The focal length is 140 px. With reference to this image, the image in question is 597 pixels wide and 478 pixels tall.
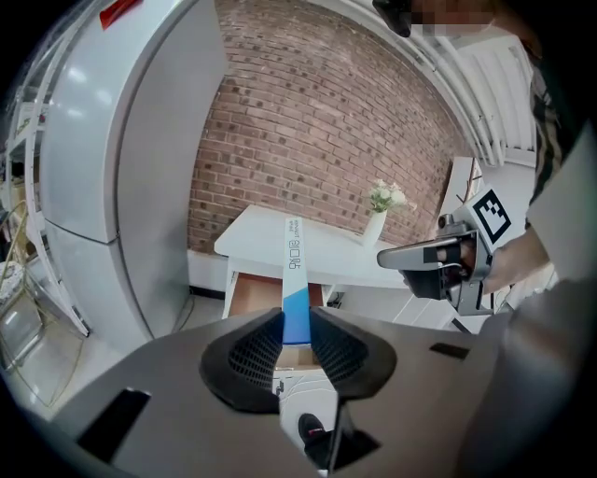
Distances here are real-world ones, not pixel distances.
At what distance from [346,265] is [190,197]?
91.1cm

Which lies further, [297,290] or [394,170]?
[394,170]

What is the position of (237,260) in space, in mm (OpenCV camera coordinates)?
(-143, 50, 317)

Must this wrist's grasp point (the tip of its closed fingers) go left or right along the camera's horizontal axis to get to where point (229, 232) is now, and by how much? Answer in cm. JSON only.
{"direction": "left", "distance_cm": 21.4}

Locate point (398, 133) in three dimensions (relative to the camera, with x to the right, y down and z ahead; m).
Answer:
(0.786, -0.818, 0.802)

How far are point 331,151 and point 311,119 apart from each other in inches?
9.01

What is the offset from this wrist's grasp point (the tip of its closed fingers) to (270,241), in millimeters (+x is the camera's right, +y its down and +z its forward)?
(-97, -46, 338)

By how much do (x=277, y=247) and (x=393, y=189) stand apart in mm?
553

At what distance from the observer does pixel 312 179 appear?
830 millimetres

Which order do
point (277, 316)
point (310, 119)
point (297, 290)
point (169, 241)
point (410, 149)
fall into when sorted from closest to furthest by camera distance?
point (277, 316) < point (297, 290) < point (169, 241) < point (310, 119) < point (410, 149)

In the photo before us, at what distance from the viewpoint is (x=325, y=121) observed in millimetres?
700

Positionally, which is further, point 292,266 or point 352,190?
point 352,190

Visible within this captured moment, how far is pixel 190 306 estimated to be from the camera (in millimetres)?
817

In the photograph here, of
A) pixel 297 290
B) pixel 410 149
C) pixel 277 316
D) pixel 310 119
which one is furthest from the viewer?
pixel 410 149

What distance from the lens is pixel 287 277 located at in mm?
128

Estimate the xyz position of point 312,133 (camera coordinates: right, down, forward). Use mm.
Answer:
(91, -628, 717)

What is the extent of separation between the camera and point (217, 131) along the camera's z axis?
1.984 ft

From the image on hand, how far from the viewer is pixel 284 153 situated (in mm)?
735

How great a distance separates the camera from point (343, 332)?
6.8cm

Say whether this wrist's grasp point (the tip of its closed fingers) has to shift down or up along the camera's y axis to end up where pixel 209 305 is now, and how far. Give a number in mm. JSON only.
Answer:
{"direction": "down", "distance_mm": 445}

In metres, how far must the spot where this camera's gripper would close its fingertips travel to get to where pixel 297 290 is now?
0.016

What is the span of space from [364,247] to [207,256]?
971 millimetres

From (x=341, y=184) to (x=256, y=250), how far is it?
29.86 inches

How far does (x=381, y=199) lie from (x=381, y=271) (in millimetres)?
298

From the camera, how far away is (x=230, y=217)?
32.15 inches

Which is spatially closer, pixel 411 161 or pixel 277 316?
pixel 277 316

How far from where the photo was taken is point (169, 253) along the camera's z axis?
53.9 cm
